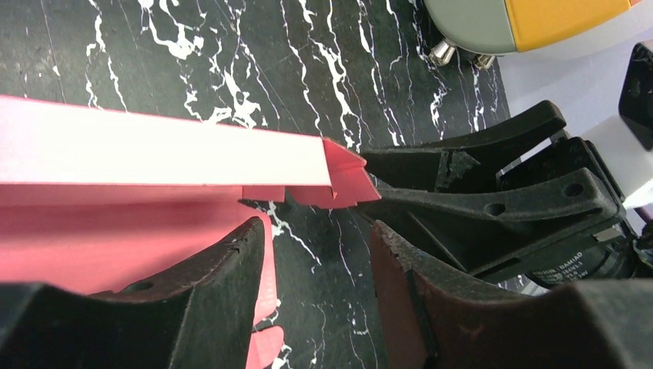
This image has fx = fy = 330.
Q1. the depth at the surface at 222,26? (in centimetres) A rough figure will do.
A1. Depth: 22 centimetres.

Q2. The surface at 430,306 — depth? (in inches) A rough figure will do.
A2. Approximately 3 inches.

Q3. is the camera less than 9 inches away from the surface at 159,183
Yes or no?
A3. yes

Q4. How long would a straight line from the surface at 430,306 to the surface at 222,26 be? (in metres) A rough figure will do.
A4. About 0.22 metres, straight-line.

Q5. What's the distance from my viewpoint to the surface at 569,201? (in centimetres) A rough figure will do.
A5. Looks like 15 centimetres.

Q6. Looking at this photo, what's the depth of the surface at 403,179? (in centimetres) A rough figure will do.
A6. Looks like 23 centimetres.

